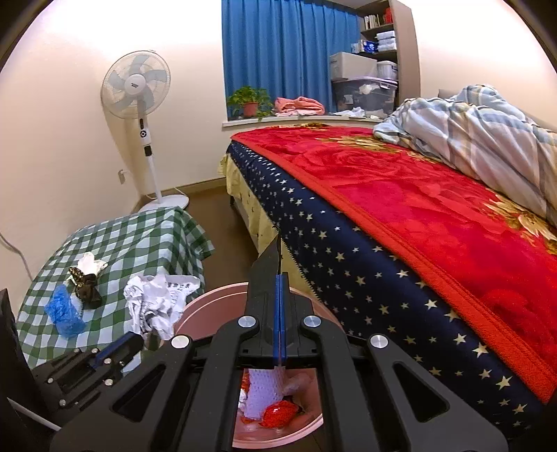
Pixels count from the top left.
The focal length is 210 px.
Between the spot at pixel x=213, y=51 and the spot at pixel x=440, y=144, the one that lies farther from the camera is the spot at pixel x=213, y=51.
The camera sees the spot at pixel x=97, y=231 at a depth of 47.2 cm.
Comparing how far the spot at pixel x=380, y=127 and the spot at pixel x=271, y=47 are from the camera, the farther is the spot at pixel x=271, y=47.
The distance between the lens and the spot at pixel x=262, y=140 is 67.2 cm.
